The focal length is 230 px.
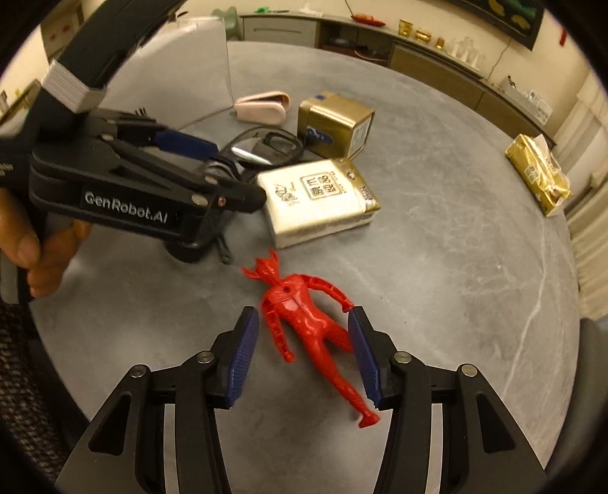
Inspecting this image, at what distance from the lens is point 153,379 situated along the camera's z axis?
6.3cm

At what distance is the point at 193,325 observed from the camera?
132 millimetres

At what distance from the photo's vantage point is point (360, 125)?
0.545 feet

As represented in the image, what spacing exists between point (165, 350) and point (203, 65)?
0.862 ft

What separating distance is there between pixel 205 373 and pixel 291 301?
6.6 cm

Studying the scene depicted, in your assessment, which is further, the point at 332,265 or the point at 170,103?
the point at 170,103

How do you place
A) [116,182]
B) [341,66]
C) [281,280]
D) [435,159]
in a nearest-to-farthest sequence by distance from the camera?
1. [116,182]
2. [281,280]
3. [435,159]
4. [341,66]

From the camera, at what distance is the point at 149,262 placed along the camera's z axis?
0.488 feet

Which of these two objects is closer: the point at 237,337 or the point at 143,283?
the point at 237,337

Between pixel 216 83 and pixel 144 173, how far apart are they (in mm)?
202

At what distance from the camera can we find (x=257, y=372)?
0.403 feet

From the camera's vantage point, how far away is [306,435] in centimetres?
10.7

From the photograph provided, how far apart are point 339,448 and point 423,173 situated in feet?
0.807

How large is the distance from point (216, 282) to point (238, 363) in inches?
3.14

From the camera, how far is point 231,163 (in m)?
0.159

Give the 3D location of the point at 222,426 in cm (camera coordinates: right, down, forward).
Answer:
(-4.7, 10.4, 10.6)

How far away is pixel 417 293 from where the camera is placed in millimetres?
150

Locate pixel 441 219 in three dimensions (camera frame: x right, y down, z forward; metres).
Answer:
(0.126, -0.029, 0.181)

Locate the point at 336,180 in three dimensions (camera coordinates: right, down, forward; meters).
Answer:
(0.025, -0.049, 0.157)

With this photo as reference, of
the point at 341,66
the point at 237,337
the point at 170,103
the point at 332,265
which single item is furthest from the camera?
the point at 341,66

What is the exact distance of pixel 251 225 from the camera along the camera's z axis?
0.548 feet

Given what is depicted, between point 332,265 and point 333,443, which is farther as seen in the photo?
point 332,265

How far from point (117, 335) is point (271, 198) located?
14.8 centimetres
